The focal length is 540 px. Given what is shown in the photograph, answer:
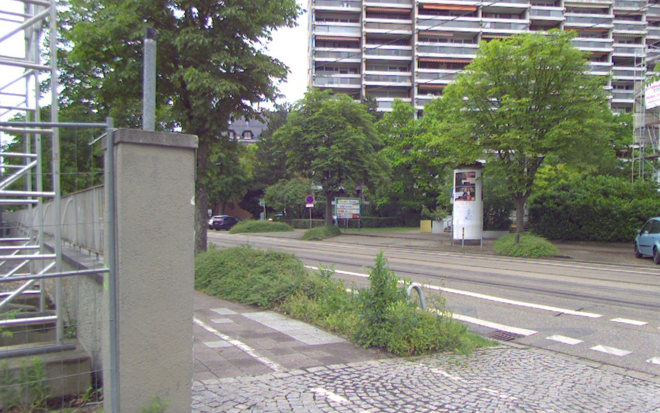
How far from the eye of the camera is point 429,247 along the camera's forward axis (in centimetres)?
2441

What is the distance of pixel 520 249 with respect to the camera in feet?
73.0

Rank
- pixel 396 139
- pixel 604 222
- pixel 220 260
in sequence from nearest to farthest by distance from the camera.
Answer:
pixel 220 260
pixel 604 222
pixel 396 139

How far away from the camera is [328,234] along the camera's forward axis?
38027mm

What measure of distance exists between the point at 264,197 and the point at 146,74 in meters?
55.7

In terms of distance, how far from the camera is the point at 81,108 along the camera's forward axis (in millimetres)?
28038

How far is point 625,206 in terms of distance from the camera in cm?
2580

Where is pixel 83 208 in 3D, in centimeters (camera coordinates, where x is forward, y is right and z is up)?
(616, -279, -2)

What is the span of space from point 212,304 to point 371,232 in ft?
99.9

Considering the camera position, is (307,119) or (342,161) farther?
(307,119)

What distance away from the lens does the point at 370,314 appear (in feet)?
22.2

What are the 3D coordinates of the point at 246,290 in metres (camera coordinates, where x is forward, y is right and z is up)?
(9.90, -1.54, -1.49)

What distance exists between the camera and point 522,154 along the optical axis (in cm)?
2549

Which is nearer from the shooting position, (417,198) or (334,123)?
(334,123)

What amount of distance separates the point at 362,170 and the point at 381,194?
462 inches

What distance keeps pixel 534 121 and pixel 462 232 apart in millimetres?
6404

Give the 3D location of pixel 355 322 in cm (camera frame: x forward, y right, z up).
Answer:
(713, 35, -148)

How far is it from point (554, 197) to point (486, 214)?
19.9 ft

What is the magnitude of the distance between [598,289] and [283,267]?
21.4 feet

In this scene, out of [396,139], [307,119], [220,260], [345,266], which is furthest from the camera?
[396,139]

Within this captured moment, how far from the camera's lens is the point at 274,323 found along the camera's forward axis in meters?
7.68

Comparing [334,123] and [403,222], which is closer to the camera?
[334,123]

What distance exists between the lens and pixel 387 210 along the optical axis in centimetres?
5406
